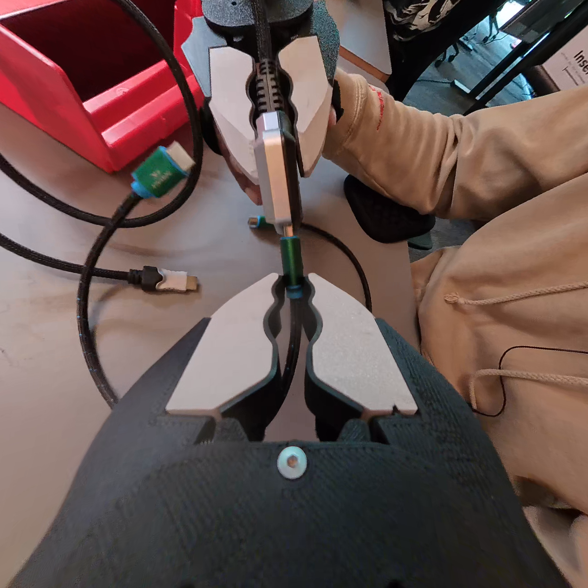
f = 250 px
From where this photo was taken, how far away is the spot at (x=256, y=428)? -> 221 mm
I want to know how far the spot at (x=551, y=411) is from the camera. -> 230 mm
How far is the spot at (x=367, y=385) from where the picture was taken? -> 70 mm
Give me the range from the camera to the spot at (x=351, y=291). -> 322 mm
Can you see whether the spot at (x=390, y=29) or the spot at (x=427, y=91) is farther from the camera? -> the spot at (x=427, y=91)
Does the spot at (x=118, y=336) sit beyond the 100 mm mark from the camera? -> yes
